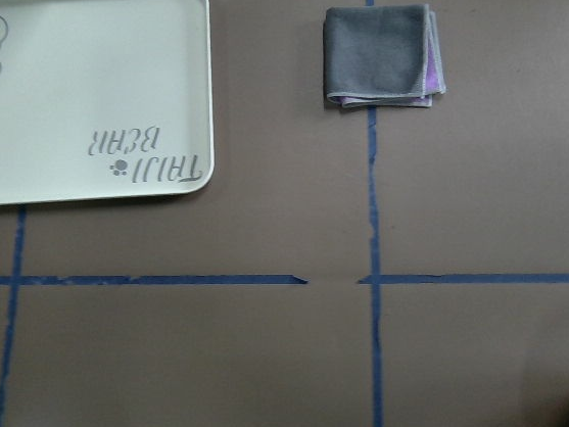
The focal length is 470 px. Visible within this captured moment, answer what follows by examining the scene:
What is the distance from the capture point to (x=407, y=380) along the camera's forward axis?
19.39 inches

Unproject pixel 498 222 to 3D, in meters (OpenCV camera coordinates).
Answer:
(0.238, 0.010, 0.528)

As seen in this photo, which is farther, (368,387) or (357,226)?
(357,226)

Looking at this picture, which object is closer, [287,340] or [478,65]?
[287,340]

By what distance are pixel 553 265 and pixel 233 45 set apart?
1.439 feet

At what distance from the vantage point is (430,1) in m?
0.575

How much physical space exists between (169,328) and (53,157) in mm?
231

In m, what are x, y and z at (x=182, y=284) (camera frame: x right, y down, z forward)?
(-0.110, 0.076, 0.504)

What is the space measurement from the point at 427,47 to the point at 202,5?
26.3 cm

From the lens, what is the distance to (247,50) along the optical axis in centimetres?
56.0

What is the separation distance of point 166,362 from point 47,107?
12.47 inches

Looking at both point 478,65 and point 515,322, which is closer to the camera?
point 515,322

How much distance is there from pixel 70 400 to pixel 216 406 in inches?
5.89

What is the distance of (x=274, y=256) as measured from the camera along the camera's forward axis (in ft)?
1.687

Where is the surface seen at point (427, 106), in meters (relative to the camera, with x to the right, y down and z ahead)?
(0.161, -0.120, 0.536)

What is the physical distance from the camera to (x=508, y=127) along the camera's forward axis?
1.803 ft

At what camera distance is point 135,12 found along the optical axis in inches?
22.28

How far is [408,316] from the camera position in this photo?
506 millimetres

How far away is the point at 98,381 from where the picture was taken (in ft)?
1.589

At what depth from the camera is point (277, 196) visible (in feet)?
1.730

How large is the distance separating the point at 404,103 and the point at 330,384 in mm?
317
